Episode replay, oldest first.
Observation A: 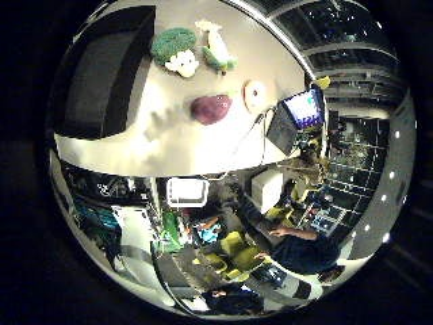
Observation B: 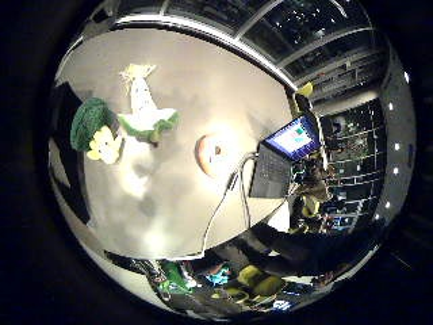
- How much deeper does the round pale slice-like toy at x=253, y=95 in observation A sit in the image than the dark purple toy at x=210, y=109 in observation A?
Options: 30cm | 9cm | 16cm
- 16cm
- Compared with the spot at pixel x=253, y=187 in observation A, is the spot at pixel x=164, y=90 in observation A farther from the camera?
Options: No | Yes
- No
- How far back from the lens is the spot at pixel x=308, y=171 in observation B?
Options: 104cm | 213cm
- 104cm
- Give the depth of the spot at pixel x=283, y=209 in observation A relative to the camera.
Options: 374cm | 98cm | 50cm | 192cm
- 192cm
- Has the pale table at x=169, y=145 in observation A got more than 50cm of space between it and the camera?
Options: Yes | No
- No
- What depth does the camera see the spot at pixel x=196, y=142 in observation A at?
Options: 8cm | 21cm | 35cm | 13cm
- 35cm
